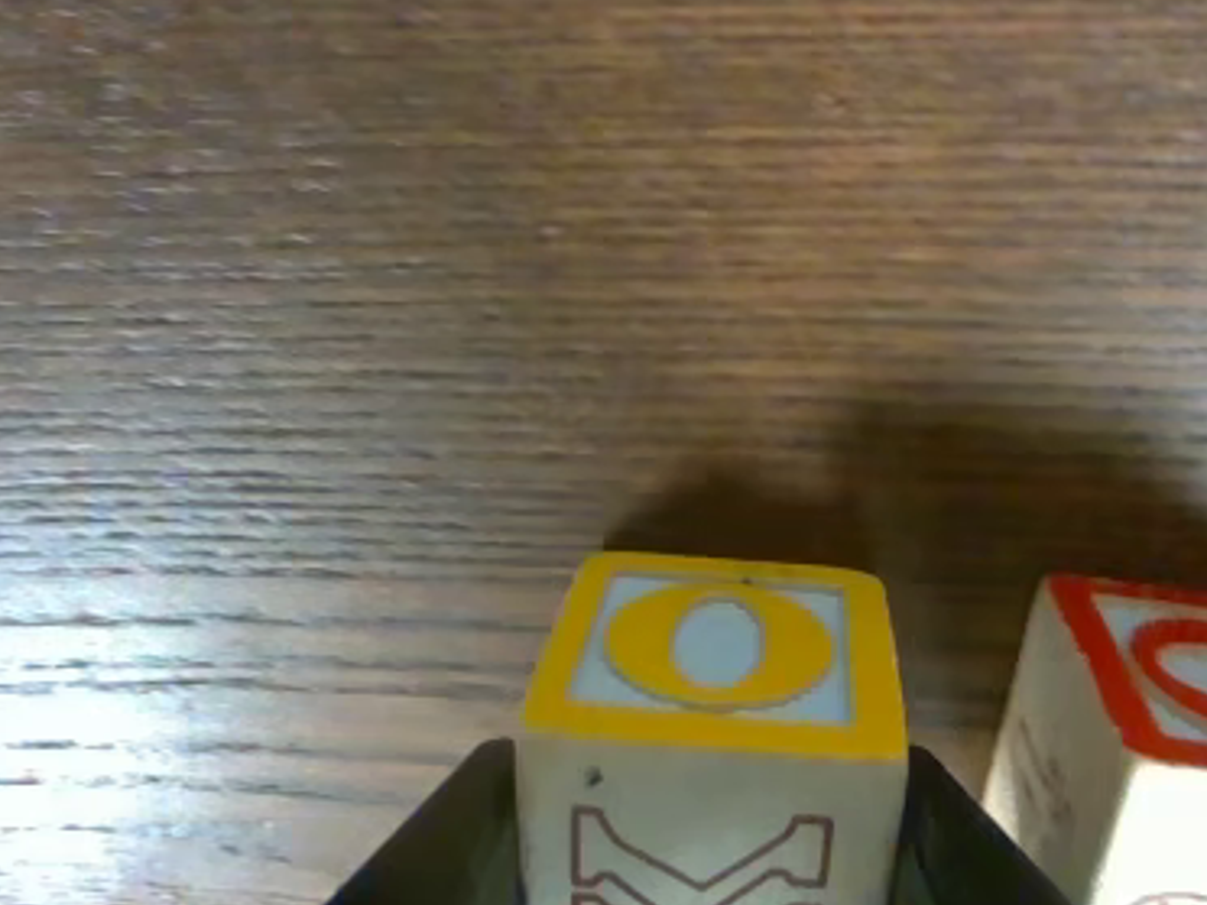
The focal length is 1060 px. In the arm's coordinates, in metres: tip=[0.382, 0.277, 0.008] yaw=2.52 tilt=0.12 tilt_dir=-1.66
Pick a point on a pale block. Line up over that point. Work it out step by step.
Pale block: at (712, 744)
Where the gripper would land: (695, 797)
Gap right in the image ≈ 0.002 m
Gap up in the image ≈ 0.016 m
Image right, in the arm's axes = (cos(yaw), sin(yaw)) = (cos(2.52), sin(2.52)) = (-0.813, 0.582)
Image up, in the arm's axes = (-sin(yaw), cos(yaw)) = (-0.582, -0.813)
Move = gap right · image right + gap up · image up = 0.002 · (-0.813, 0.582) + 0.016 · (-0.582, -0.813) = (-0.011, -0.012) m
New position = tip + move = (0.382, 0.277) + (-0.011, -0.012) = (0.371, 0.265) m
Distance to move = √((-0.011)² + (-0.012)²) = 0.016 m
Lined up to begin with (within 0.02 m)? 0.016 < 0.02, so yes
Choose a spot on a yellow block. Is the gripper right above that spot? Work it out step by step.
Yellow block: at (812, 702)
Where the gripper would land: (695, 797)
Gap right in the image ≈ 0.009 m
Gap up in the image ≈ 0.016 m
Image right, in the arm's axes = (cos(yaw), sin(yaw)) = (cos(2.52), sin(2.52)) = (-0.813, 0.582)
Image up, in the arm's axes = (-sin(yaw), cos(yaw)) = (-0.582, -0.813)
Move = gap right · image right + gap up · image up = 0.009 · (-0.813, 0.582) + 0.016 · (-0.582, -0.813) = (-0.017, -0.008) m
New position = tip + move = (0.382, 0.277) + (-0.017, -0.008) = (0.365, 0.269) m
Distance to move = √((-0.017)² + (-0.008)²) = 0.019 m
Lined up (within 0.02 m)? 0.019 < 0.02, so yes
